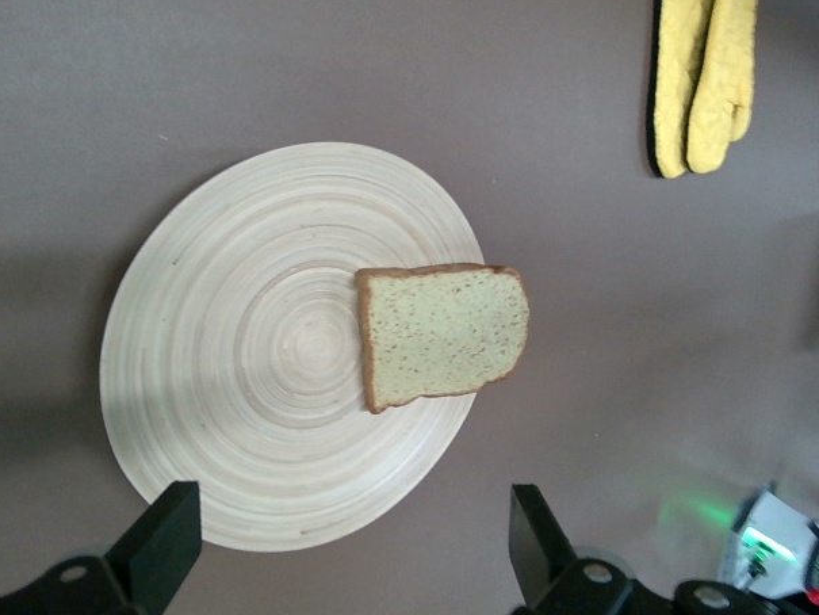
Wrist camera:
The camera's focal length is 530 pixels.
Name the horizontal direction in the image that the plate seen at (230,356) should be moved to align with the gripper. right
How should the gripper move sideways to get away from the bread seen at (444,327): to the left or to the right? left
